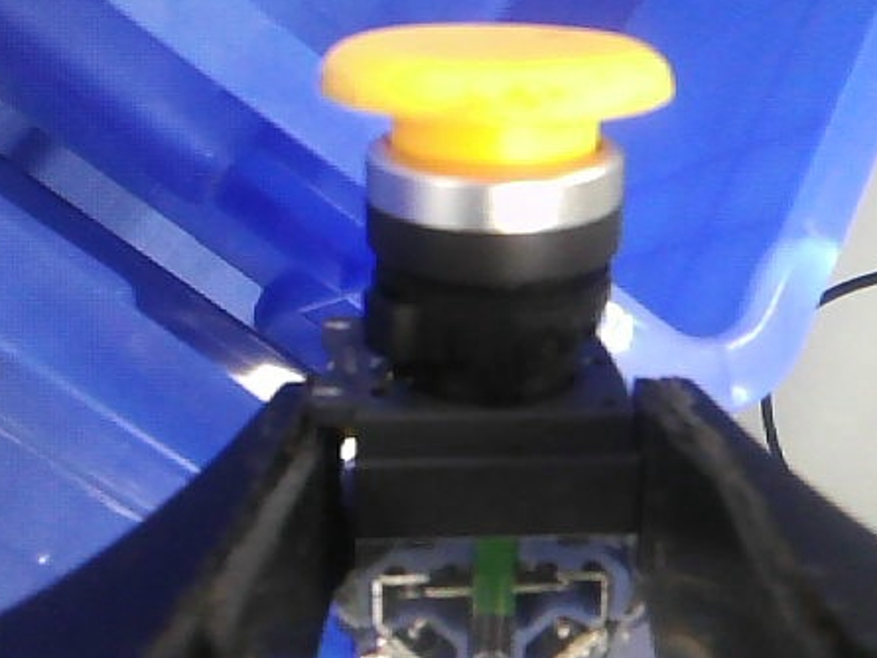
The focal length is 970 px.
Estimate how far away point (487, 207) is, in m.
0.096
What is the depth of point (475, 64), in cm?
9.2
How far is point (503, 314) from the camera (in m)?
0.100
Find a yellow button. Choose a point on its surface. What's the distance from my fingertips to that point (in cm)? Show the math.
Where the fingertips would meet: pixel (476, 506), depth: about 11.6 cm
Yellow button: pixel (481, 97), depth: about 9.1 cm
Ahead = object depth - fingertip depth = 9.1 - 11.6 = -2.5 cm
Right of the fingertips: about 0.1 cm
Down from the fingertips: about -4.6 cm
Total distance = sqrt(ahead^2 + right^2 + down^2) = sqrt((-2.5)^2 + 0.1^2 + (-4.6)^2) = 5.2 cm
